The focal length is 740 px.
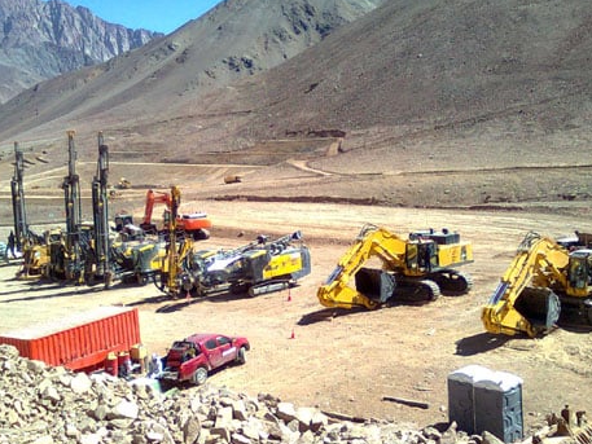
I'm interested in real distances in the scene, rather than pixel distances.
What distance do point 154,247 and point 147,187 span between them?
42.2 meters

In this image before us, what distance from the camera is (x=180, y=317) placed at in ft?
73.5

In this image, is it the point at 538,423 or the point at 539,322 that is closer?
the point at 538,423

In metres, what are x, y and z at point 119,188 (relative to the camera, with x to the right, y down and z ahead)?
(-16.11, -3.08, 68.08)

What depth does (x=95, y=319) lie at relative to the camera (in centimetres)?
1654

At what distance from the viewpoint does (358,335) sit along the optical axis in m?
19.0

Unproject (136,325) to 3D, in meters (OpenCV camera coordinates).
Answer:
(-3.74, 2.43, 17.44)

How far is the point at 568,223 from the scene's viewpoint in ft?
116

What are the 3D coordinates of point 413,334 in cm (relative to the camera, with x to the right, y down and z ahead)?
(301, 288, 1889)

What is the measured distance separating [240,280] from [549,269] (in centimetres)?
1021

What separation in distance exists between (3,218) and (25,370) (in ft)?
133

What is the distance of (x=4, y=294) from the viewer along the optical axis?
92.0 feet

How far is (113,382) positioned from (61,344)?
294cm

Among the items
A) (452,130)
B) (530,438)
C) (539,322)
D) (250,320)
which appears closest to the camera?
(530,438)

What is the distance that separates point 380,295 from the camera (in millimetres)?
21433

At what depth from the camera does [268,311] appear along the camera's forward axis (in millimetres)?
22452

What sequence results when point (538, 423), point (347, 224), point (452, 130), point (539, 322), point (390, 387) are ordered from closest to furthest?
point (538, 423)
point (390, 387)
point (539, 322)
point (347, 224)
point (452, 130)

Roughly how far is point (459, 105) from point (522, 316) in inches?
2341

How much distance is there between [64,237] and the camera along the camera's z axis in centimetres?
2993

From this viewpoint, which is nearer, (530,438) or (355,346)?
(530,438)

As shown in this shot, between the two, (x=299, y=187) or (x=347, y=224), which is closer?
(x=347, y=224)

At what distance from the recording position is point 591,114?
62479 mm

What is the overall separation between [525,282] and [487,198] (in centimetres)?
2828
